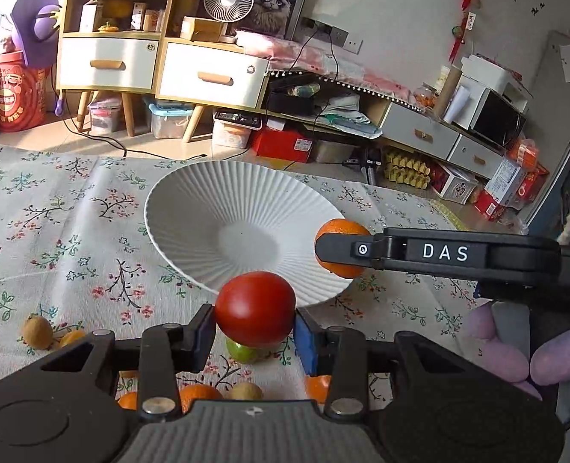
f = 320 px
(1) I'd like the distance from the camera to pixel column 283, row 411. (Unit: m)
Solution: ~0.058 m
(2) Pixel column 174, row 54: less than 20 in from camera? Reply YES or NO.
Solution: NO
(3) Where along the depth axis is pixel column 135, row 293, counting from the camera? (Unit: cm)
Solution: ~23.3 cm
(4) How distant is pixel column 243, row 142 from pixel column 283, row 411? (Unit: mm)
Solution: ~1229 mm
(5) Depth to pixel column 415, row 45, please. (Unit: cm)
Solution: ~128.9 cm
